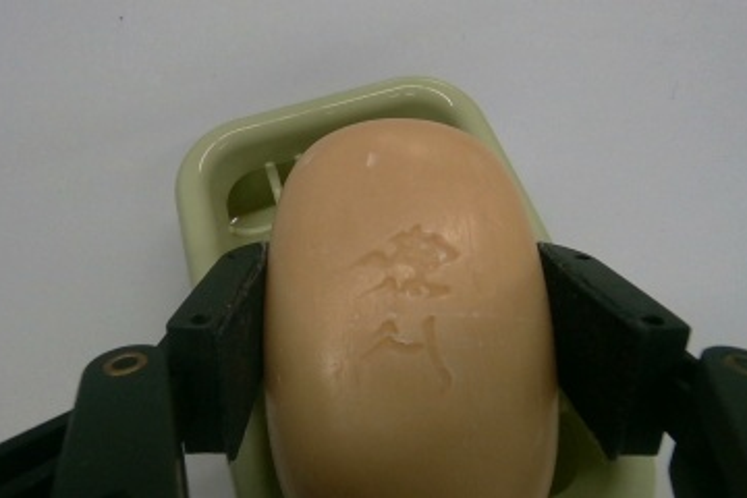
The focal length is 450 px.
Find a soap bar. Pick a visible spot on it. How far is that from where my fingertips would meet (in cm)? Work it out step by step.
Where the fingertips would meet: pixel (393, 279), depth: about 11.4 cm
Soap bar: pixel (407, 337), depth: about 7.1 cm
Ahead = object depth - fingertip depth = 7.1 - 11.4 = -4.3 cm
Right of the fingertips: about -0.1 cm
Down from the fingertips: about 0.6 cm
Total distance = sqrt(ahead^2 + right^2 + down^2) = sqrt((-4.3)^2 + (-0.1)^2 + 0.6^2) = 4.3 cm
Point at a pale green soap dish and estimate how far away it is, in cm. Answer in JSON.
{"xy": [239, 160], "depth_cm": 12.2}
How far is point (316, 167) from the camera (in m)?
0.09
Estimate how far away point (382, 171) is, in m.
0.08
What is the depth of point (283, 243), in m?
0.08
